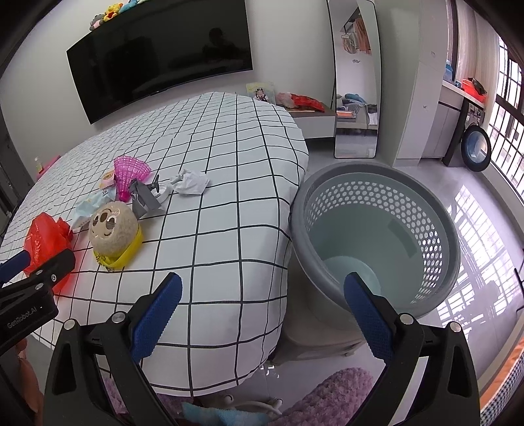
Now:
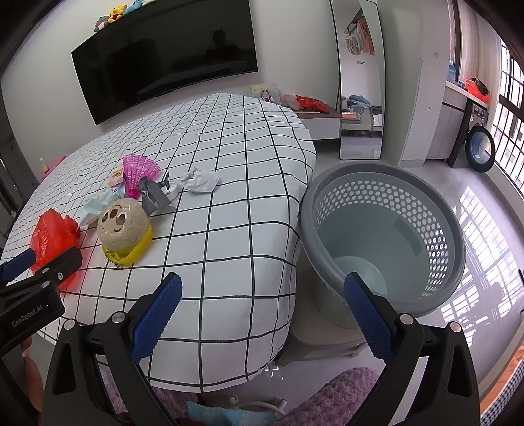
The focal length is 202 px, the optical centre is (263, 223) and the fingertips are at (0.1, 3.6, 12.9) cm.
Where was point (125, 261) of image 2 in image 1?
[115, 265]
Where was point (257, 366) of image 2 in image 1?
[247, 370]
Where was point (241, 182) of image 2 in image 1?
[231, 184]
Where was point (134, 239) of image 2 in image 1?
[123, 243]
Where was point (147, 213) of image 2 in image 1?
[137, 217]
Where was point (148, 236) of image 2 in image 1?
[137, 240]
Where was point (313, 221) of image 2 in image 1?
[304, 222]
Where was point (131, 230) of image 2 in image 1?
[121, 234]
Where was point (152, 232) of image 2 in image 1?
[142, 235]
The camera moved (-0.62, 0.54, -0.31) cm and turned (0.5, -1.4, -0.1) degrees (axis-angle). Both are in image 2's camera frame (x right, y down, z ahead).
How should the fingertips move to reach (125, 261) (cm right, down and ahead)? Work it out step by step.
Match in image 1: (115, 265)
Lens distortion: too large to triangulate
Depth: about 18.4 cm
Right of the camera: about -15.4 cm
Down from the camera: about 4.2 cm
Offset = (right, down, depth) - fingertips = (-15.4, 4.2, 18.4) - (0.1, 3.6, 12.9) = (-15.5, 0.6, 5.5) cm
Would the fingertips close on that exact spot? no
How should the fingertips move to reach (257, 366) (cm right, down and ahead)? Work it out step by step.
Match in image 1: (247, 370)
Lens distortion: too large to triangulate
Depth: about 15.7 cm
Right of the camera: about -0.5 cm
Down from the camera: about 13.6 cm
Offset = (right, down, depth) - fingertips = (-0.5, 13.6, 15.7) - (0.1, 3.6, 12.9) = (-0.6, 10.0, 2.8) cm
Would the fingertips close on that exact spot? no
